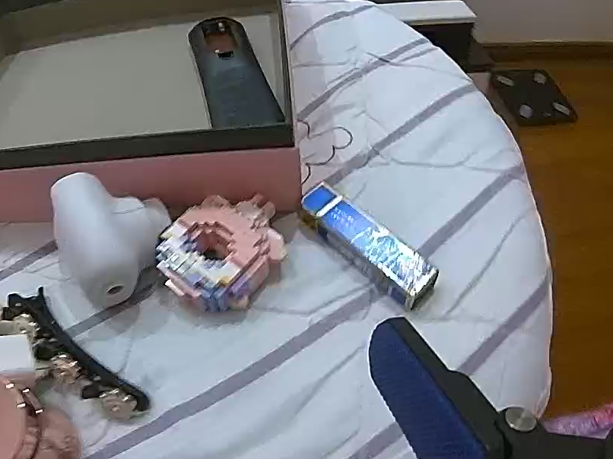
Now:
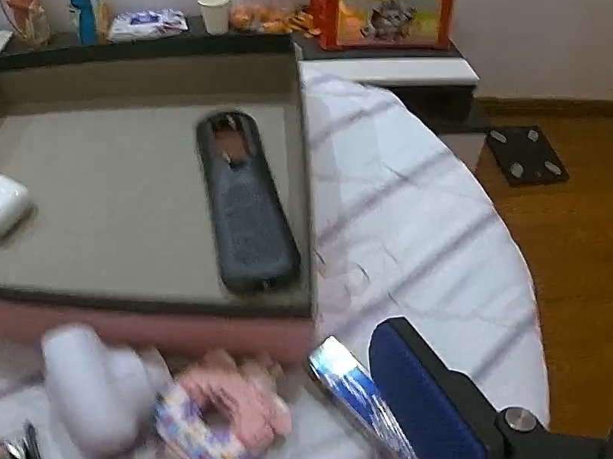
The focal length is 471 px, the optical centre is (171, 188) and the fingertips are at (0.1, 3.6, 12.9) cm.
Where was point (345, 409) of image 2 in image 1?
[339, 244]
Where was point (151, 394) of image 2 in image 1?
[153, 236]
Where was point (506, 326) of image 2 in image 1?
[491, 174]
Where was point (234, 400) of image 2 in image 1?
[229, 231]
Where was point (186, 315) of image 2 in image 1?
[182, 153]
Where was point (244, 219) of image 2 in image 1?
[234, 93]
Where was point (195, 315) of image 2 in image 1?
[190, 151]
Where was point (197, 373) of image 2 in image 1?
[194, 212]
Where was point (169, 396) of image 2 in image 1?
[168, 233]
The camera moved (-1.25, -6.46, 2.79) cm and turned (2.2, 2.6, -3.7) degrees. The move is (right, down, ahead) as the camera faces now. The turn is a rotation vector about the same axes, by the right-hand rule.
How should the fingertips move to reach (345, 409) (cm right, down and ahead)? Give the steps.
In image 1: (339, 244)
Lens distortion: too large to triangulate
Estimated depth ≈ 19.8 cm
Right of the camera ≈ 8.4 cm
Down from the camera ≈ 10.7 cm
From the fingertips = (right, down, depth) − fingertips = (8.4, 10.7, 19.8) − (0.1, 3.6, 12.9) = (8.3, 7.1, 6.9) cm
Is that point where the fingertips would close? no
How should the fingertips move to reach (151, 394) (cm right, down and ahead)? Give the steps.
In image 1: (153, 236)
Lens distortion: too large to triangulate
Estimated depth ≈ 20.0 cm
Right of the camera ≈ -0.9 cm
Down from the camera ≈ 9.4 cm
From the fingertips = (right, down, depth) − fingertips = (-0.9, 9.4, 20.0) − (0.1, 3.6, 12.9) = (-1.0, 5.8, 7.1) cm
Is that point where the fingertips would close? no
